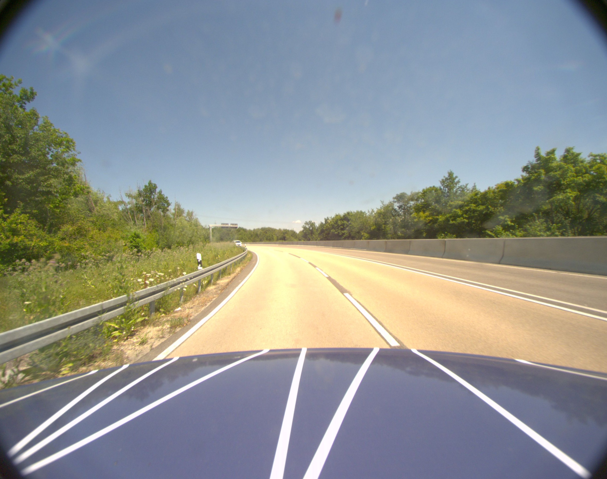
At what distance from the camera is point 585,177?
14.3 metres

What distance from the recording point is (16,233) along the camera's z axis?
349 inches

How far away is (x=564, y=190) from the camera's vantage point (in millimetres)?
14620

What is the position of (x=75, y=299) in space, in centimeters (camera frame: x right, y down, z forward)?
(-594, 149, 553)

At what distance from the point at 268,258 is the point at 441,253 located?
47.5ft

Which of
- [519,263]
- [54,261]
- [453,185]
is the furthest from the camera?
[453,185]

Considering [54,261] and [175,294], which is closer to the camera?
[175,294]

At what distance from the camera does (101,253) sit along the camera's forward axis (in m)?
13.9

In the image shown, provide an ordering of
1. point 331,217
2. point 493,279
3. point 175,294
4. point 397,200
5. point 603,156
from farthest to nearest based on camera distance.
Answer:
point 331,217, point 397,200, point 603,156, point 493,279, point 175,294

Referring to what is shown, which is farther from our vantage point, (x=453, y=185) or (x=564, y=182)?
(x=453, y=185)

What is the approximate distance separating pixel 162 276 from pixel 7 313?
3.80 metres

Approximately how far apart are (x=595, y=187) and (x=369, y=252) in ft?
50.1

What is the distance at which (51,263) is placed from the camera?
31.1 feet

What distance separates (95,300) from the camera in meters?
5.55

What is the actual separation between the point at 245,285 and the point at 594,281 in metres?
11.2

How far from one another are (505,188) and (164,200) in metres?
47.4

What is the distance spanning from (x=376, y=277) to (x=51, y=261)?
14496 mm

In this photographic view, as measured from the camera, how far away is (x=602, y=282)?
6.21 metres

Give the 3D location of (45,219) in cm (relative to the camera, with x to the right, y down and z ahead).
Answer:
(-1452, -126, 1196)

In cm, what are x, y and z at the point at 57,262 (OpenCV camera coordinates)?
(-1144, 94, 988)

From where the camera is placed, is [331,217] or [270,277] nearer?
[270,277]

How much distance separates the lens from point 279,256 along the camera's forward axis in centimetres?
2286

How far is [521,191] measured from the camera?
1690 centimetres
